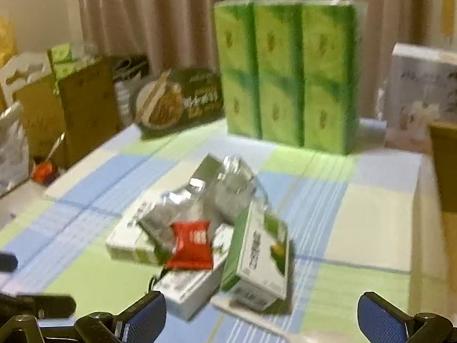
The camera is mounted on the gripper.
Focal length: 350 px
The green-and-white box at pixel (256, 270) lies at roughly 0.321 meters from the camera.
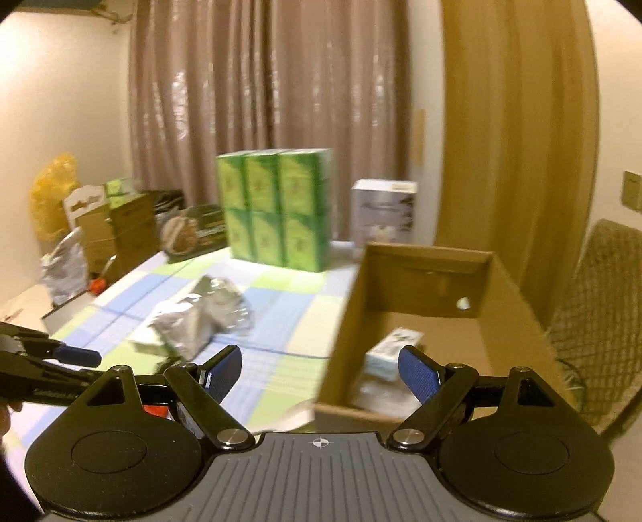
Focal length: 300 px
The green-and-white box at pixel (304, 169) lies at roughly 0.560 meters from the camera.
